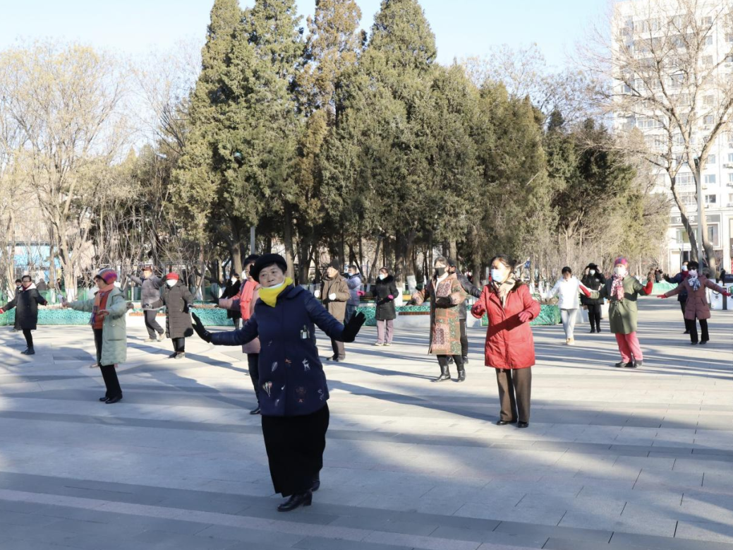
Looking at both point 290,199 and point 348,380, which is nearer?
point 348,380

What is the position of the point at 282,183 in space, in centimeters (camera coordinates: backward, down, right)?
(-3695, -411, -377)

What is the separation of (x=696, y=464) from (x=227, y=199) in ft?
107

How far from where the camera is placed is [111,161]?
37.6 meters

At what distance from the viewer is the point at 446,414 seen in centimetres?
866

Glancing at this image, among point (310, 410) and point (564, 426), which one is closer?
point (310, 410)

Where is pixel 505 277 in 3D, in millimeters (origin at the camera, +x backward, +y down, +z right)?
(-7987, 27, 1347)

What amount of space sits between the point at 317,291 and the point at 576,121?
15.2 metres

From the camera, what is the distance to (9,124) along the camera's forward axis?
34.2 metres

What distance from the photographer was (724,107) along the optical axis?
32.0 m

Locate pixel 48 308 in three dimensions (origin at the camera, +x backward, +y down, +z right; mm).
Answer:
(-28536, 1172, -11009)

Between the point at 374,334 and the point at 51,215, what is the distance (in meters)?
21.2

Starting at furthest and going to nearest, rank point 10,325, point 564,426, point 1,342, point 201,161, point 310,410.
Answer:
1. point 201,161
2. point 10,325
3. point 1,342
4. point 564,426
5. point 310,410

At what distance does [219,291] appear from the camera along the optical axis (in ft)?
90.9

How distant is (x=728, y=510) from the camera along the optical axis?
4.92 m

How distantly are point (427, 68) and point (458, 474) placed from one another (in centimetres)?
3420

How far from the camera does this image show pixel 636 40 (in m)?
33.3

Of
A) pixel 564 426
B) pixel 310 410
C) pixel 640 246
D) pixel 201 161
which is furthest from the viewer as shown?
pixel 640 246

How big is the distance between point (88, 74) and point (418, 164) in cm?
1449

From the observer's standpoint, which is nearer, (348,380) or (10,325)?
(348,380)

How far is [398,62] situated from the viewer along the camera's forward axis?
37828 mm

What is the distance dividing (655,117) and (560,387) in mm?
26016

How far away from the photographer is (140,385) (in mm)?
11785
